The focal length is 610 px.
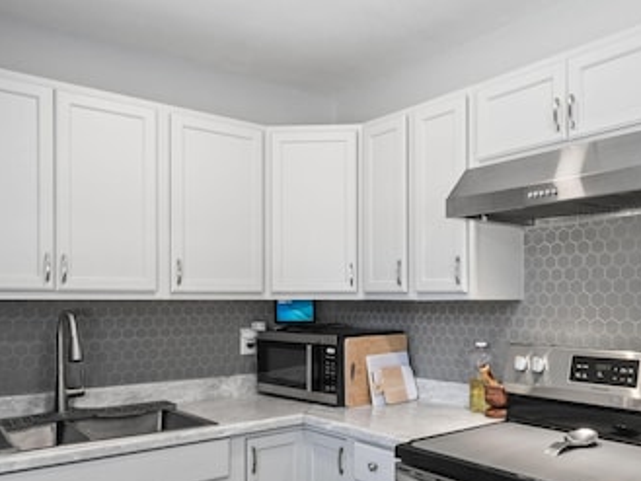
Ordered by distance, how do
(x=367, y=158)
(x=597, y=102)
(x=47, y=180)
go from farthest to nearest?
(x=367, y=158) → (x=47, y=180) → (x=597, y=102)

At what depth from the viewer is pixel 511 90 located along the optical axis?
217 cm

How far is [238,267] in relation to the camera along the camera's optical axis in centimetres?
279

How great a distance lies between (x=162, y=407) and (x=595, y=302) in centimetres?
182

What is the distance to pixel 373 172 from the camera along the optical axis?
2.74 metres

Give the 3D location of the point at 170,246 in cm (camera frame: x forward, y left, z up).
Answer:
(261, 61, -3)

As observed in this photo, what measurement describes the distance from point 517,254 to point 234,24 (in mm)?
1489

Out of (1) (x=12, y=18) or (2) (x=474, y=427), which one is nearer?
(2) (x=474, y=427)

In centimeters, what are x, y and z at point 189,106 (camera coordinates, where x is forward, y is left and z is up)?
(307, 61, 63)

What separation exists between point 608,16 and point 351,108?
146cm

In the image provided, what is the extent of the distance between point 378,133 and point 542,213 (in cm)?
84

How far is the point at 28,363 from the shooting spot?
2524 mm

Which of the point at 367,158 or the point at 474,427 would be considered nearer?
the point at 474,427

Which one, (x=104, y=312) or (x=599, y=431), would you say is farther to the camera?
(x=104, y=312)

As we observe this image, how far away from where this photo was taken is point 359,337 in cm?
267

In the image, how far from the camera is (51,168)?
236 centimetres

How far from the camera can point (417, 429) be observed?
2.14 metres

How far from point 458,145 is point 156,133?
4.01 feet

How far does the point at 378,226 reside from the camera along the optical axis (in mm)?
2687

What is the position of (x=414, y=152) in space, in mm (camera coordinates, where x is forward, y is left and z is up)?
(2546, -391, 354)

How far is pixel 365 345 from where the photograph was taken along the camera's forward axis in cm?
268

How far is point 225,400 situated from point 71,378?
26.9 inches

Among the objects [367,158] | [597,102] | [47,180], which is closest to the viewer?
[597,102]
